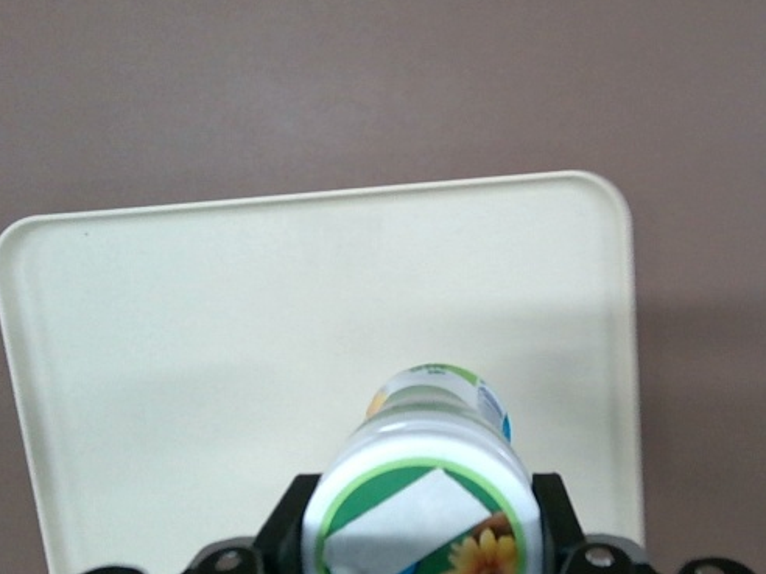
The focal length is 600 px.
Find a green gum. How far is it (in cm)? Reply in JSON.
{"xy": [425, 559], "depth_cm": 12.9}
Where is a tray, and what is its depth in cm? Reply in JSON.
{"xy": [245, 336], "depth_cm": 37.7}
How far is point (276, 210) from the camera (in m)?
0.366
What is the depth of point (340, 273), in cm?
37.1
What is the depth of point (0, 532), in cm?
39.8
